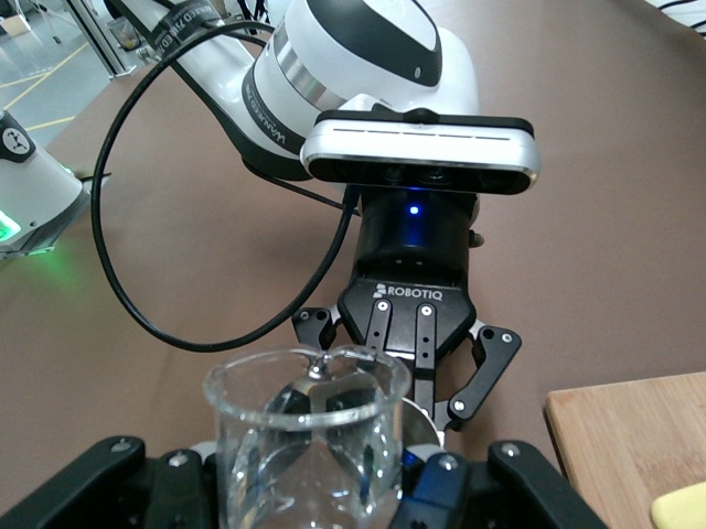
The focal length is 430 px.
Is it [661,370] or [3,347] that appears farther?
[3,347]

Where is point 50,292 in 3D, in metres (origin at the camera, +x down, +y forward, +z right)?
(0.034, 0.543, -0.392)

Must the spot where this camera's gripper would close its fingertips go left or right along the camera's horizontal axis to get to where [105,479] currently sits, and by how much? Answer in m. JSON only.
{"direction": "left", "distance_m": 0.049}

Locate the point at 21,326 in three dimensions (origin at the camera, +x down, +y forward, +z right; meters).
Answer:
(0.073, 0.509, -0.403)

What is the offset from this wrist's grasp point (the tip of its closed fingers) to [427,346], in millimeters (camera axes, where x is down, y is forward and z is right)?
(-19, 51, 47)

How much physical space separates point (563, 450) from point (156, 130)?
0.853m

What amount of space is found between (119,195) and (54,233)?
108 millimetres

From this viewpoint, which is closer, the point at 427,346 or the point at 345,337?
the point at 427,346

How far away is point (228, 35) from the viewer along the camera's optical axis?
0.304 m

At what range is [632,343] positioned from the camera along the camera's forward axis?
0.316 m

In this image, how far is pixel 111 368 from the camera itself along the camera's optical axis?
427 millimetres

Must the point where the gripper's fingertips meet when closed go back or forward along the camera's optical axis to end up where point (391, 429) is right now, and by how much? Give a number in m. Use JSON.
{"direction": "back", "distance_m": 0.035}

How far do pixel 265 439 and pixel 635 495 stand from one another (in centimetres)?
23.3

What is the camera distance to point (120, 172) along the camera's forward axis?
2.411ft

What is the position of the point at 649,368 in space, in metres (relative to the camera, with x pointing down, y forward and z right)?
(0.073, 0.301, 0.209)

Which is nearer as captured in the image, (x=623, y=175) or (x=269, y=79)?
(x=269, y=79)

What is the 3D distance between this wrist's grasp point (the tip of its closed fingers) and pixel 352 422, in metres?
0.047

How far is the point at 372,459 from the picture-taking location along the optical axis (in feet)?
0.404

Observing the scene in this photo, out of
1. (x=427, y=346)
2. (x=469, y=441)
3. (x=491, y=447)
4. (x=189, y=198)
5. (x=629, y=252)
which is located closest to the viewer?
(x=491, y=447)

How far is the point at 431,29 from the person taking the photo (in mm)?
243

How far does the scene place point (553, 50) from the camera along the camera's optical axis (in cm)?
66.2

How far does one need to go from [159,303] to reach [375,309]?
1.100ft

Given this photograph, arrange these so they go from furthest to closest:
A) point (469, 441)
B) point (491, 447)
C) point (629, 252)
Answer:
point (629, 252) → point (469, 441) → point (491, 447)

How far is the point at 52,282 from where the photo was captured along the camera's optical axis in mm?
558

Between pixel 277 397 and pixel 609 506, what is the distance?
0.696 feet

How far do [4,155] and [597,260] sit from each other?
2.491 ft

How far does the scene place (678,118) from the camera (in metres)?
0.479
